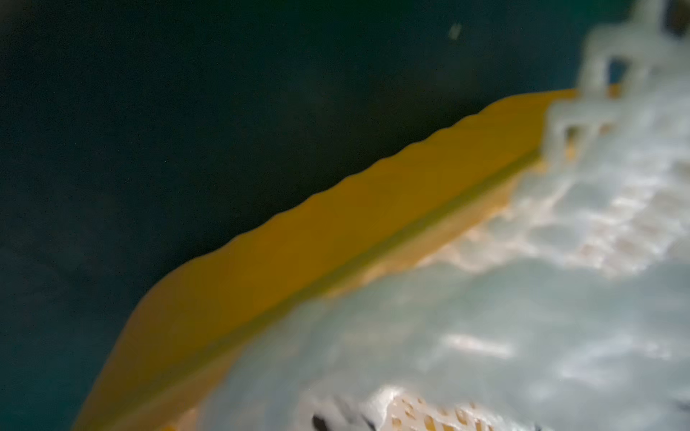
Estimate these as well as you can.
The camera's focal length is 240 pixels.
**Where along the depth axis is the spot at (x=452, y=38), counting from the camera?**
10 centimetres, roughly.

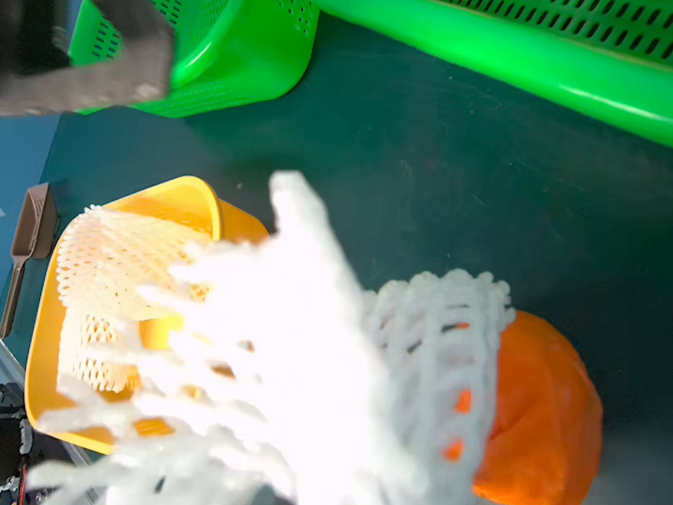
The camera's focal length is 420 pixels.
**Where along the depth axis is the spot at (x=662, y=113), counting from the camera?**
10 centimetres, roughly.

